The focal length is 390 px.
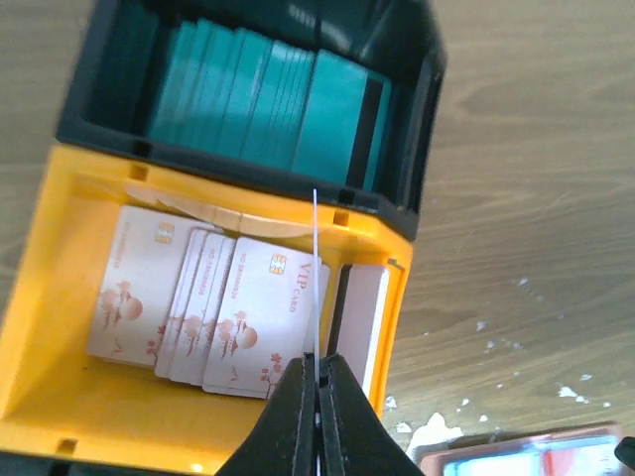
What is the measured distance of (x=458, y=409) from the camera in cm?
26.2

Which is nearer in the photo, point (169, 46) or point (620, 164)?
point (169, 46)

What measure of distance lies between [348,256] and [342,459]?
0.591 feet

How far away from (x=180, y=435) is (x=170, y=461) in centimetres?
1.3

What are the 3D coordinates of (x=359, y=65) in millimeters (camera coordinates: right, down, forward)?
(28, -113, 249)

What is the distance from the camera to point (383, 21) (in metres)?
0.209

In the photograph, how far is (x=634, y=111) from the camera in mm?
303

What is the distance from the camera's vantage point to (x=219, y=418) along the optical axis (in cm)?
19.2

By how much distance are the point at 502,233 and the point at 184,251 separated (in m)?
0.216

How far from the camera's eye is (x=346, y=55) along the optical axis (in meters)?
0.242

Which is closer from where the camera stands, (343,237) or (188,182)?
(188,182)

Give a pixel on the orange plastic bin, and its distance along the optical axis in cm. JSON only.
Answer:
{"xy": [51, 297], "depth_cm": 16.5}

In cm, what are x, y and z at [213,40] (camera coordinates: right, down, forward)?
(-6.2, -12.2, 23.3)

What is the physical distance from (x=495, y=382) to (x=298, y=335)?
14.5cm

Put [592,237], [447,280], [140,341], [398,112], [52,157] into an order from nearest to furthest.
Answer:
[52,157] < [140,341] < [398,112] < [447,280] < [592,237]

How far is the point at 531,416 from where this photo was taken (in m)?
0.271

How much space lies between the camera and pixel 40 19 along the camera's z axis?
0.233 metres

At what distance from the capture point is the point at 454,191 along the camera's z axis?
0.271 m
